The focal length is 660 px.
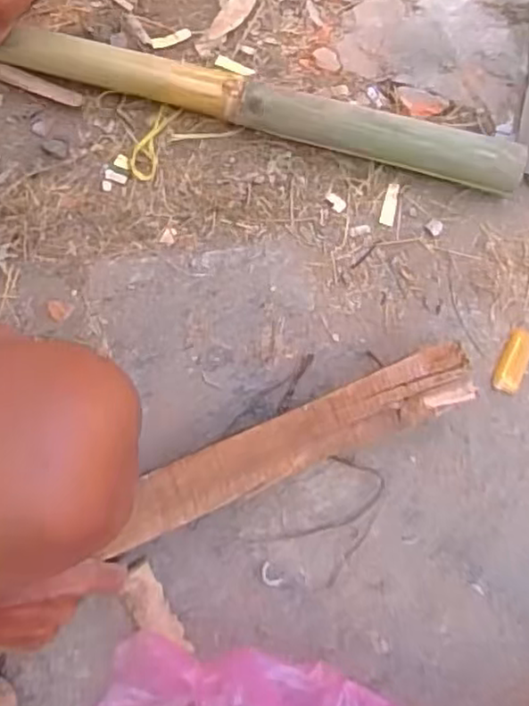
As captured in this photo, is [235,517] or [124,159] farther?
[124,159]

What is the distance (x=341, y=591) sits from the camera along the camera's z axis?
695mm

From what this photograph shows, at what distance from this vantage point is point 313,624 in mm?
683

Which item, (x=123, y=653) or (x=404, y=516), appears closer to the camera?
(x=123, y=653)

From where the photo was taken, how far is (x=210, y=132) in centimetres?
79.4

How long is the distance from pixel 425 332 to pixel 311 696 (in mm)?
354

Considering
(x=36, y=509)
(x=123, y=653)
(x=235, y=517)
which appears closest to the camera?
(x=36, y=509)

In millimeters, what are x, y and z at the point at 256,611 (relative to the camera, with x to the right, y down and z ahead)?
(-13, 225, 679)

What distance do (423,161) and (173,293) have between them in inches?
12.91

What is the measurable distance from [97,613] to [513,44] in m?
0.832

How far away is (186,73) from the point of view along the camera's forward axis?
0.751 m

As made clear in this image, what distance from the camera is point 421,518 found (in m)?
0.709

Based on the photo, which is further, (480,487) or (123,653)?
(480,487)

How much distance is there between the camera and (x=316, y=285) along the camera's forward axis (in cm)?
75.8

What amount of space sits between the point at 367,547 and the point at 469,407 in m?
0.175

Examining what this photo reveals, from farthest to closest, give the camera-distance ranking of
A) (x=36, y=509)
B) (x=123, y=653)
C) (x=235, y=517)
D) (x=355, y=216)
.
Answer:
1. (x=355, y=216)
2. (x=235, y=517)
3. (x=123, y=653)
4. (x=36, y=509)

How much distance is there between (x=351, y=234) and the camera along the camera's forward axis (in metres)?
0.772

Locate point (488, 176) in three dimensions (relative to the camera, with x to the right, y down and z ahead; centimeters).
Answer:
(25.3, -20.7, 75.0)

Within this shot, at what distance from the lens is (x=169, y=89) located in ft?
2.471

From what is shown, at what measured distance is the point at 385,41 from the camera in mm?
843

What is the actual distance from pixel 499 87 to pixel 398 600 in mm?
607

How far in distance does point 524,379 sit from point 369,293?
180mm

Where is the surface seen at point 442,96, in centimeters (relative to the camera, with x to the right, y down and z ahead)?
(22.8, -33.3, 81.8)
